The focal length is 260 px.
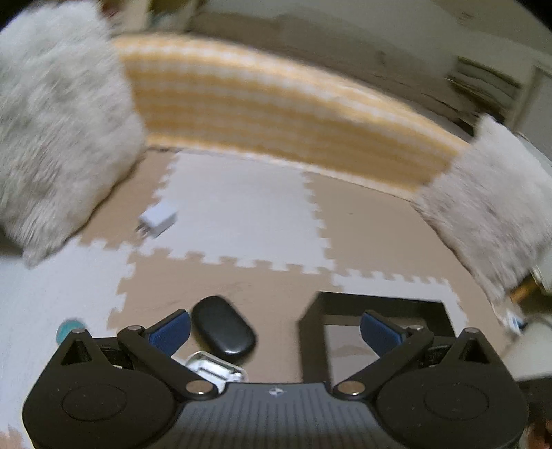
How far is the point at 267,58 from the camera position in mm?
386

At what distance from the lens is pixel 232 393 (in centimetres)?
5.8

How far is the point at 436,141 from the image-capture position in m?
0.49

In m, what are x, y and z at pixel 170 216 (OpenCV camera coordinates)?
(-0.151, -0.051, 0.348)

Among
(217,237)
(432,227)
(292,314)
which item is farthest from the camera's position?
(432,227)

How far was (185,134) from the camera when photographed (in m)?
0.50

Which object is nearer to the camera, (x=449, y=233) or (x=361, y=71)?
(x=449, y=233)

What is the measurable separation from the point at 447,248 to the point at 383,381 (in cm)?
62.6

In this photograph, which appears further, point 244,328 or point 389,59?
point 389,59

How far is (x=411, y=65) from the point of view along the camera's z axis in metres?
1.39

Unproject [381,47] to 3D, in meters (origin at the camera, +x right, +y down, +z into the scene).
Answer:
(0.806, -1.548, 1.363)

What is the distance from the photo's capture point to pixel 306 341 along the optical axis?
0.26 meters

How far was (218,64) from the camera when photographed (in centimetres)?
36.6

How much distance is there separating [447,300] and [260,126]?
510 millimetres

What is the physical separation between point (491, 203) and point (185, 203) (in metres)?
0.65

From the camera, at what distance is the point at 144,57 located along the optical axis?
32.8 cm

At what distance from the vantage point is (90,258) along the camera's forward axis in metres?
0.28

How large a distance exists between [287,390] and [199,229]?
1.110ft

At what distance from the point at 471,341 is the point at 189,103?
0.54m

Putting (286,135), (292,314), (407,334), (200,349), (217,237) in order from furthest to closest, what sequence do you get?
(286,135)
(217,237)
(292,314)
(200,349)
(407,334)

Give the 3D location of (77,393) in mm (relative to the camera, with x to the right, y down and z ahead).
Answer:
(-53, 38, 45)

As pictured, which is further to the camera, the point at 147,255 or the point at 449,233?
the point at 449,233

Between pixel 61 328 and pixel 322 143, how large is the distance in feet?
1.85
